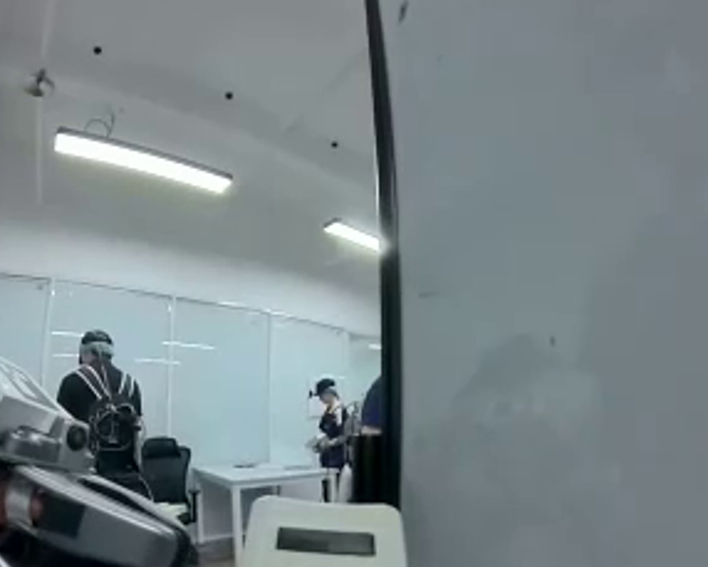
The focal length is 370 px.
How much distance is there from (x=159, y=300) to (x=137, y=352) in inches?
22.66

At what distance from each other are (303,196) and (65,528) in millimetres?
4203

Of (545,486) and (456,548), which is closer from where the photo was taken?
(545,486)

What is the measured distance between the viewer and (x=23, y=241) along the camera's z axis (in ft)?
9.299

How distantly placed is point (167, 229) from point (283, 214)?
49.28 inches

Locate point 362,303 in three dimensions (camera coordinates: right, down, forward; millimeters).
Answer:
(120, 261, 5201)

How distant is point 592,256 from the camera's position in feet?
0.510

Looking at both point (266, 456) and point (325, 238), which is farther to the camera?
point (325, 238)

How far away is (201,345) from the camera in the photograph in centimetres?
368.2

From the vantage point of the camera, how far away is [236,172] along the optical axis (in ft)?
12.186

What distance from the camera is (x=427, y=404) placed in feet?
0.723

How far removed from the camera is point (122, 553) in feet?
0.440

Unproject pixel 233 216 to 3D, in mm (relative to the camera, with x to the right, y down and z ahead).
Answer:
(-1299, -776, 4174)

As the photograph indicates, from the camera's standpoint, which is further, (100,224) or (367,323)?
(367,323)

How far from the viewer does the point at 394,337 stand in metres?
0.258

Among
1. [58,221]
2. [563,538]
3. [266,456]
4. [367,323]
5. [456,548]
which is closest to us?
[563,538]

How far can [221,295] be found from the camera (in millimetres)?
3952

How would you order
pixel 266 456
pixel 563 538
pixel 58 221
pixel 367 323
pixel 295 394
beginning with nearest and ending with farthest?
pixel 563 538, pixel 58 221, pixel 266 456, pixel 295 394, pixel 367 323

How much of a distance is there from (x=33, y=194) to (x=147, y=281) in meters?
1.400

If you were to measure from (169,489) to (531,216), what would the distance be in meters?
3.370

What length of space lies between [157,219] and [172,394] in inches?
71.25

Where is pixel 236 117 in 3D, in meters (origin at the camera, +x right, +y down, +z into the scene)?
(-0.994, -1.508, 3.328)

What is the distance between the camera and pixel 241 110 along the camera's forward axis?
328.8 centimetres
